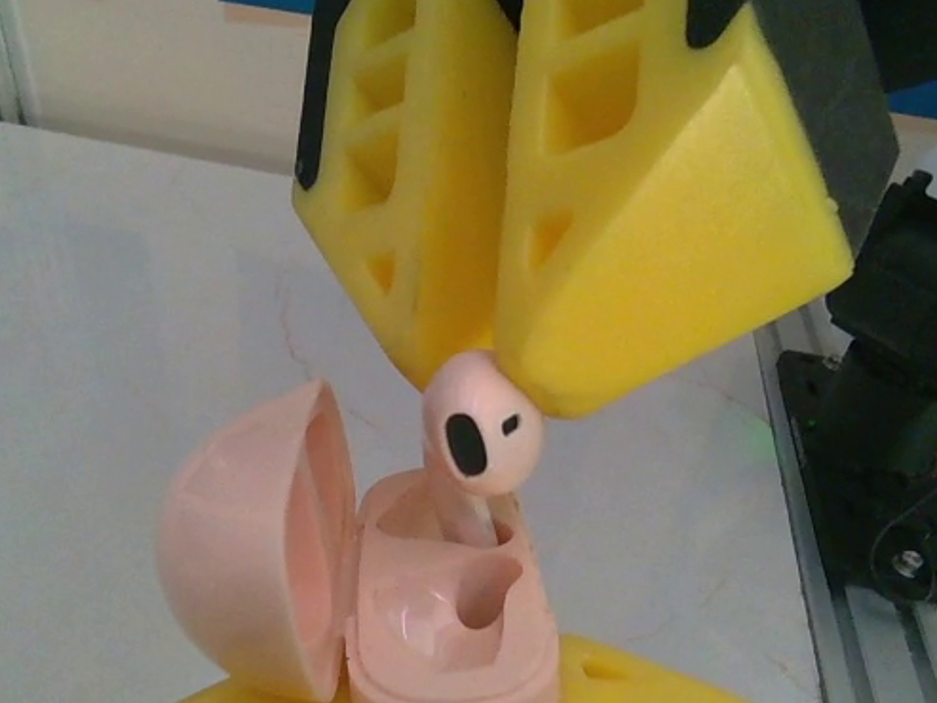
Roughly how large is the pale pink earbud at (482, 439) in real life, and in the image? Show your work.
Physical span ~ 2.0 cm
Endpoints: (482, 352), (482, 544)
Span in pixels = 544 - 352 = 192 px
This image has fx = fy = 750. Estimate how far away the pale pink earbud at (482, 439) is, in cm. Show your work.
Depth = focal length * physical span / span in pixels = 750 * 2.0 / 192 = 7.8 cm
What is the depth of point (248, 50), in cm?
68.4
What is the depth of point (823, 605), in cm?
33.7
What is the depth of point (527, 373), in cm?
7.4
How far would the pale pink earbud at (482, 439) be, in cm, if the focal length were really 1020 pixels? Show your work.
Depth = focal length * physical span / span in pixels = 1020 * 2.0 / 192 = 10.6 cm
